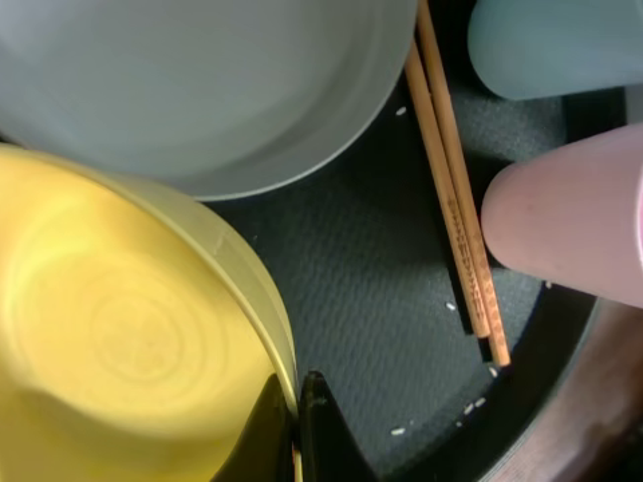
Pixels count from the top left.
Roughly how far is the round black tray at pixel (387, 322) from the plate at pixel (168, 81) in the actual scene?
14.3 cm.
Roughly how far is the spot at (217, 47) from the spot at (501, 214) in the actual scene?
14.9 cm.
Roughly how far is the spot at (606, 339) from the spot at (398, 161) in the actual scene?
18.4 cm.
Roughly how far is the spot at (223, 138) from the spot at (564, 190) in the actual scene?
13.6 cm.
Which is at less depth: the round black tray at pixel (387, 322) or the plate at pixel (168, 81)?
The plate.
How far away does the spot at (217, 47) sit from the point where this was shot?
17.2 cm.
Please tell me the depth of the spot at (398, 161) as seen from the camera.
20.8 cm.
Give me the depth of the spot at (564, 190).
17.3 cm.
